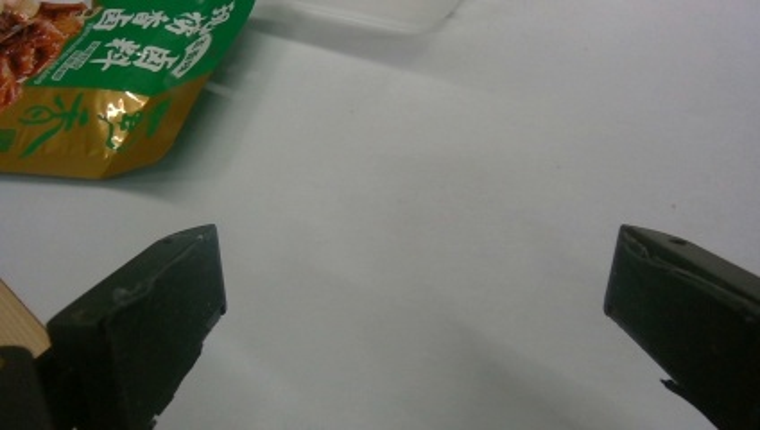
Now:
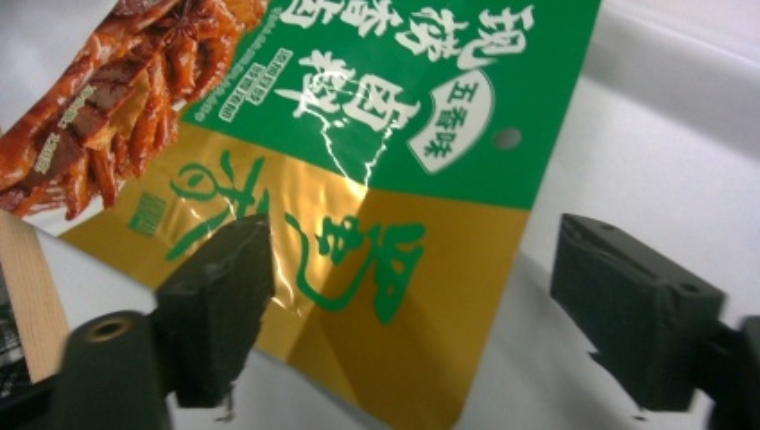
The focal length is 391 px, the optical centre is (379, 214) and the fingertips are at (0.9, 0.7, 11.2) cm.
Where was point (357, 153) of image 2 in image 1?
[143, 82]
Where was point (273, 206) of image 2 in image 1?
[90, 114]
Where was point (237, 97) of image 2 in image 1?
[64, 68]
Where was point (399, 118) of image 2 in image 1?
[168, 64]
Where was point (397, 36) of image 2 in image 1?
[165, 26]
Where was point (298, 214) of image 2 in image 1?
[106, 114]
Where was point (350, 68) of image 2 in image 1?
[137, 44]
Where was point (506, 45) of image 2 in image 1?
[221, 19]
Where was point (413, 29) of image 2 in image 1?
[175, 22]
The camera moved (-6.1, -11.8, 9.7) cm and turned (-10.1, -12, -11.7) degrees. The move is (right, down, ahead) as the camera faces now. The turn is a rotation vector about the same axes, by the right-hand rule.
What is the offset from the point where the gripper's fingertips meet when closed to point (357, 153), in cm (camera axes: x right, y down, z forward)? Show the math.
Same point in image 1: (143, 82)
Lens distortion: small
With the camera's turn undone = (143, 82) rotated by (10.1, 12, 11.7) degrees = (265, -22)
Parallax in y = -22 − 153 = -175 px
Pixels from centre = -22 − 214 = -236 px
Depth = (focal length × move down − pixels from centre × move ahead) ÷ parallax = (391 × (-11.8) − (-236) × 9.7) ÷ (-175) = (-4613.8 − (-2289.2)) ÷ (-175) = -2324.6 ÷ (-175) = 13.3 cm
Right of the camera = (x − centre x) × depth ÷ focal length = (357 − 379) × 13.3 ÷ 391 = -0.7 cm
Down from the camera = (y − centre y) × depth ÷ focal length = (153 − 214) × 13.3 ÷ 391 = -2.1 cm
Offset = (right, down, depth) − fingertips = (-0.7, -2.1, 13.3) − (0.9, 0.7, 11.2) = (-1.6, -2.8, 2.1) cm
If I closed now, would that point be between the fingertips? no
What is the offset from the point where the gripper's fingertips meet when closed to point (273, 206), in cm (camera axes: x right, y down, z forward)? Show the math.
Same point in image 1: (90, 114)
Lens distortion: small
With the camera's turn undone = (90, 114) rotated by (10.1, 12, 11.7) degrees = (216, 6)
Parallax in y = 6 − 206 = -200 px
Pixels from centre = 6 − 214 = -208 px
Depth = (focal length × move down − pixels from centre × move ahead) ÷ parallax = (391 × (-11.8) − (-208) × 9.7) ÷ (-200) = (-4613.8 − (-2017.6)) ÷ (-200) = -2596.2 ÷ (-200) = 13.0 cm
Right of the camera = (x − centre x) × depth ÷ focal length = (273 − 379) × 13.0 ÷ 391 = -3.5 cm
Down from the camera = (y − centre y) × depth ÷ focal length = (206 − 214) × 13.0 ÷ 391 = -0.3 cm
Offset = (right, down, depth) − fingertips = (-3.5, -0.3, 13.0) − (0.9, 0.7, 11.2) = (-4.4, -1.0, 1.8) cm
If I closed now, would that point be between the fingertips? no
